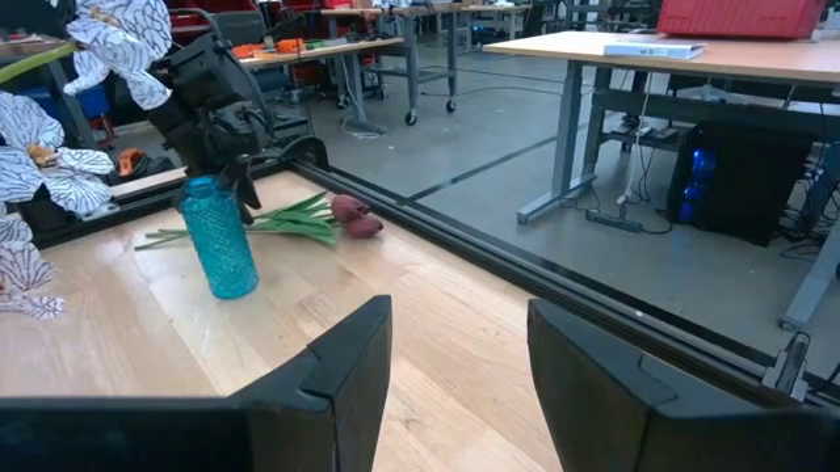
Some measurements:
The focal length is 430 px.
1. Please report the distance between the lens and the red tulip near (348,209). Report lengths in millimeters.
approximately 561 mm
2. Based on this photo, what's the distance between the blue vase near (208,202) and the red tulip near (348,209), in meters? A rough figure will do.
approximately 0.18 m
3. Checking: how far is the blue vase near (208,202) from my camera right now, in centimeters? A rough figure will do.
approximately 43 cm
